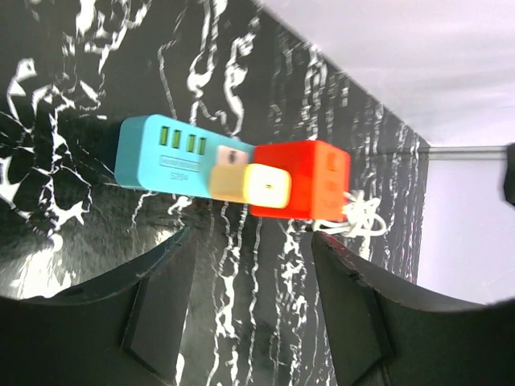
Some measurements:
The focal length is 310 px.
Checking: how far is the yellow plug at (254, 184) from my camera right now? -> 20.6 cm
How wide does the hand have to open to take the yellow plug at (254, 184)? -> 2.5 cm
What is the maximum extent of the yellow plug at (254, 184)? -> 5.9 cm
